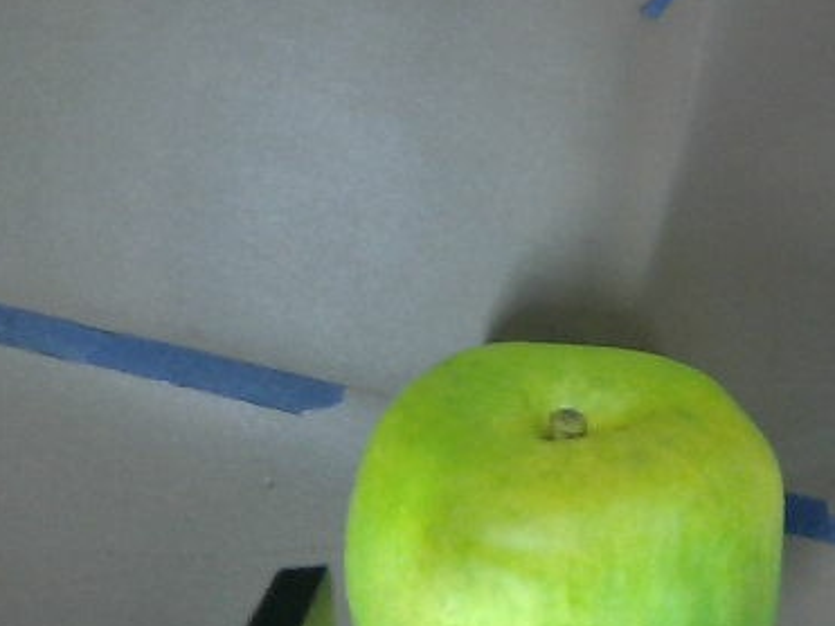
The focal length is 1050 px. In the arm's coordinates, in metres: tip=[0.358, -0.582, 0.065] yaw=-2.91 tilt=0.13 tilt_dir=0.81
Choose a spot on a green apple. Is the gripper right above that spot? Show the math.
Green apple: pixel (566, 546)
Going straight down, the gripper lands at: (648, 577)
Offset right in the image: about -0.013 m
Offset up in the image: about 0.005 m
Image right, in the arm's axes = (cos(yaw), sin(yaw)) = (cos(-2.91), sin(-2.91)) = (-0.973, -0.230)
Image up, in the arm's axes = (-sin(yaw), cos(yaw)) = (0.230, -0.973)
Move = offset right * image right + offset up * image up = -0.013 * (-0.973, -0.230) + 0.005 * (0.230, -0.973) = (0.014, -0.002) m
New position = tip + move = (0.358, -0.582) + (0.014, -0.002) = (0.372, -0.584) m
Distance to move = sqrt(0.014^2 + (-0.002)^2) = 0.014 m
Lined up (within 0.02 m)? 0.014 < 0.02, so yes
